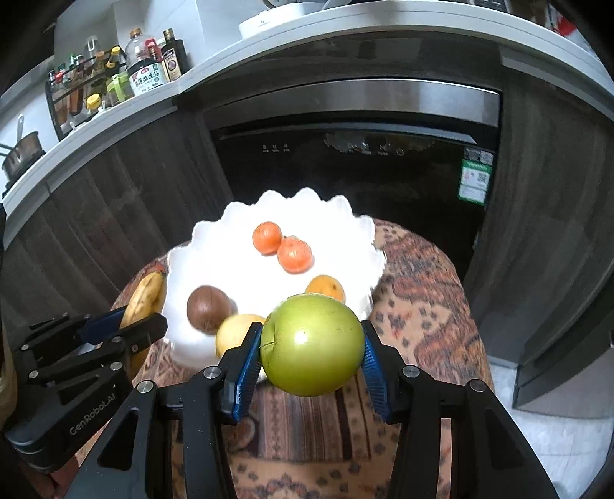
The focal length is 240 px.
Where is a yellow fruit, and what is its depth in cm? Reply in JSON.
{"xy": [325, 285], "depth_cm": 24.4}
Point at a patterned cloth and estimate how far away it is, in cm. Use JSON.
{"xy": [327, 446], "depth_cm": 16.6}
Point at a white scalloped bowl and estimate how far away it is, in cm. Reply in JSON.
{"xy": [220, 257], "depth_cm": 34.4}
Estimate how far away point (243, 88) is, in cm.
35.5
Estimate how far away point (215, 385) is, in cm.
6.7
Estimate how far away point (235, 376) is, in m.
0.072
